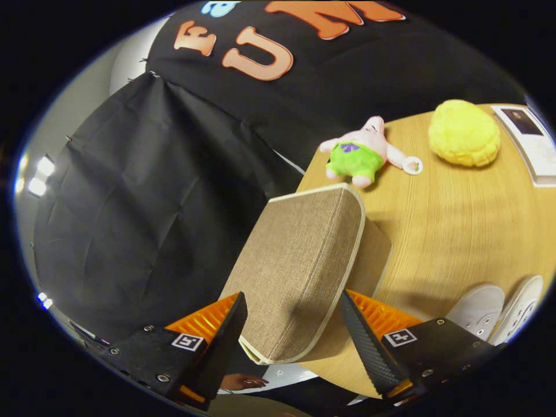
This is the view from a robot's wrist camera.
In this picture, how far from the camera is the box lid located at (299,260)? 0.221 m
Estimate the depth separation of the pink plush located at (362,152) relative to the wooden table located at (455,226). 0.190 m
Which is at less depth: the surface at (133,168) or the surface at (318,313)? the surface at (318,313)
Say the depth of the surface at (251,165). 0.975 m
